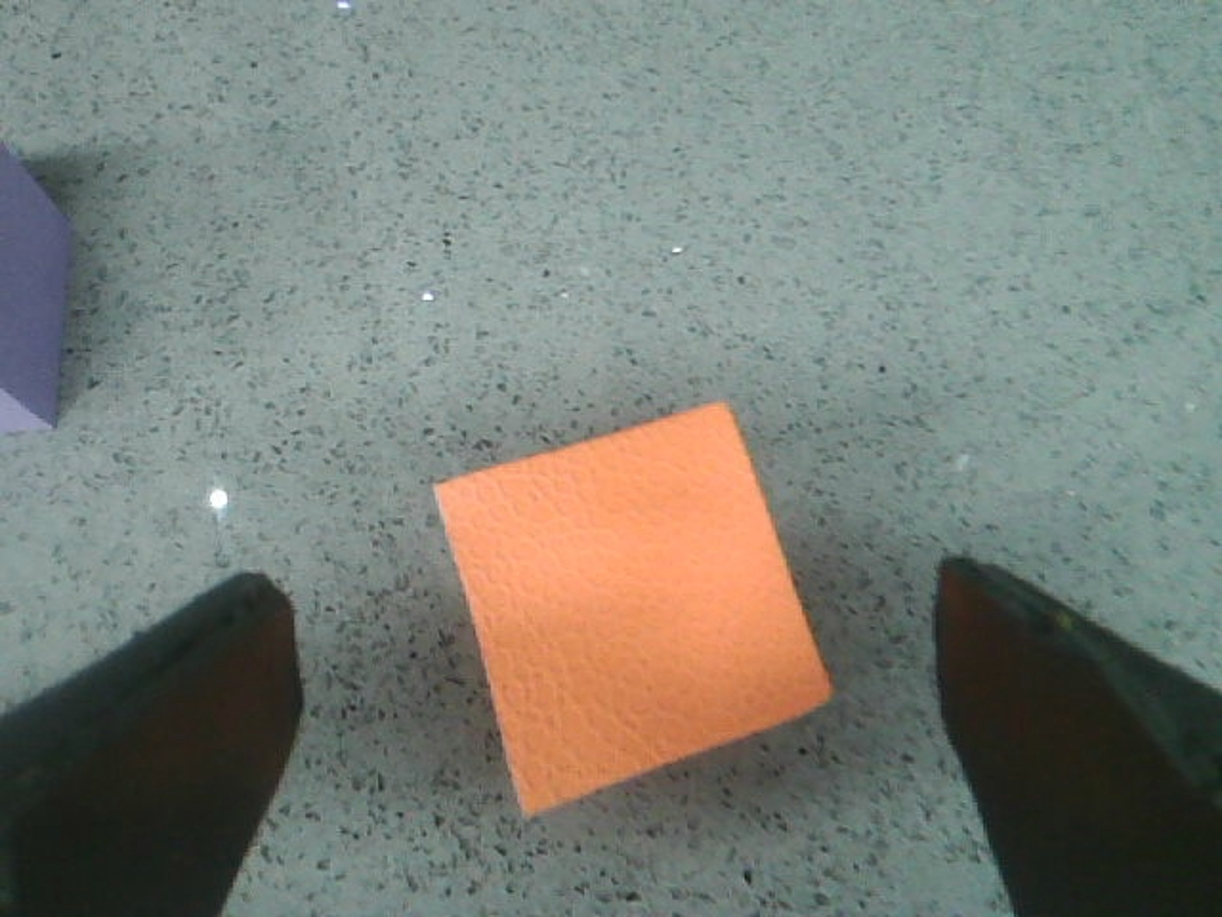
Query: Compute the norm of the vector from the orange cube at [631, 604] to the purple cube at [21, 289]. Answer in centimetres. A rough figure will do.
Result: 17 centimetres or so.
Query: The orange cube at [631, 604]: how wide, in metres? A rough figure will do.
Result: About 0.06 metres across.
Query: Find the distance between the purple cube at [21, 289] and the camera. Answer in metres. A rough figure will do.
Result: 0.22 metres.
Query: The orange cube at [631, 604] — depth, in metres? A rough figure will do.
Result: Around 0.17 metres.
